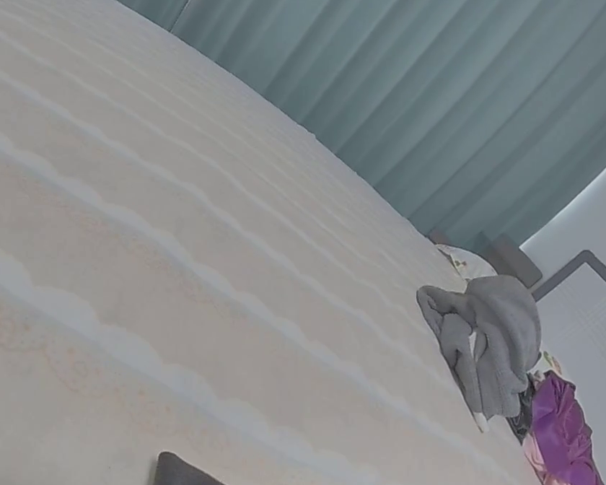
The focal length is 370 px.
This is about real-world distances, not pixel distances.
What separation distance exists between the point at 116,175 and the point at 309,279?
0.519 ft

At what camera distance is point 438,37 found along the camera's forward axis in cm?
134.7

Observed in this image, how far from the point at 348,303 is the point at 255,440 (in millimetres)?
192

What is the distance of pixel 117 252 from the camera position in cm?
15.5

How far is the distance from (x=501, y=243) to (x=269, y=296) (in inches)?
68.05

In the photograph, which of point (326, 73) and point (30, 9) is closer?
point (30, 9)

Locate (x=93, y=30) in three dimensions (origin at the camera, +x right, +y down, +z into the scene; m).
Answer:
(-0.273, -0.324, 0.462)

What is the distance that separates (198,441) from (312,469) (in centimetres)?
6.1

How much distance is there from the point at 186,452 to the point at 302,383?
3.48 inches

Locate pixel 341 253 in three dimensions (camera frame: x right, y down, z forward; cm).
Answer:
(4.0, 1.1, 40.7)

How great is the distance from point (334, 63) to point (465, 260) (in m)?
0.81

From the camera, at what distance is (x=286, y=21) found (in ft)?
4.25

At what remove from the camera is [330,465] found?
0.16 metres

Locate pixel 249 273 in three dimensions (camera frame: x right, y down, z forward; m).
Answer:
(-0.032, 0.019, 0.229)

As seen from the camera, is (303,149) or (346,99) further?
(346,99)

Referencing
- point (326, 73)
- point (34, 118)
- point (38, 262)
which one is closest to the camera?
point (38, 262)

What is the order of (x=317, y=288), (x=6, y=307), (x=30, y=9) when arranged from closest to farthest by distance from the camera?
(x=6, y=307) < (x=317, y=288) < (x=30, y=9)

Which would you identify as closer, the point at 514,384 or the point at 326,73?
the point at 514,384

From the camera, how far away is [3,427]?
0.224ft

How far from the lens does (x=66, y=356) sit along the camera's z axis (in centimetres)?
9.9

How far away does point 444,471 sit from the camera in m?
0.25

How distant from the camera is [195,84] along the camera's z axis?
1.883 ft

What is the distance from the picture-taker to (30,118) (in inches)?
7.25
